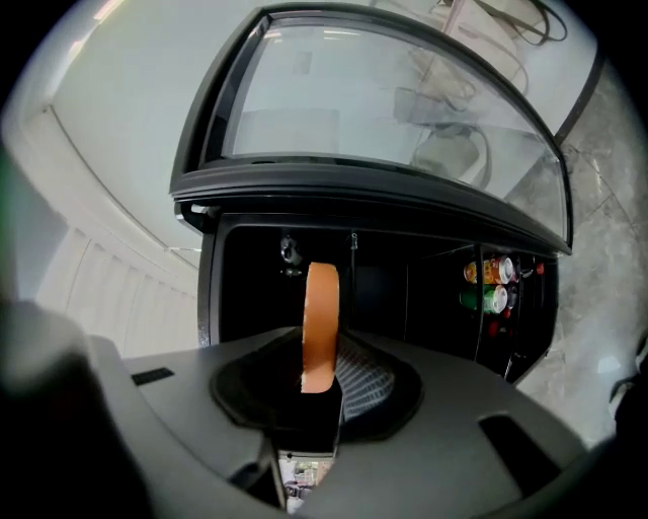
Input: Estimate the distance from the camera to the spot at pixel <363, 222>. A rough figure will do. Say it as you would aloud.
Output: six inches
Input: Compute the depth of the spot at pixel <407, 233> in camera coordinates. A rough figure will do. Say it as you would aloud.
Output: six inches
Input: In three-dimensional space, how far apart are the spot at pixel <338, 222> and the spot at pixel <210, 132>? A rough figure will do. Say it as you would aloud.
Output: six inches
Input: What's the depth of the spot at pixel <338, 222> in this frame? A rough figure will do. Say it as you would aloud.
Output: six inches
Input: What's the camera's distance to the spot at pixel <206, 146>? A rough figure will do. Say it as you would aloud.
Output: four inches
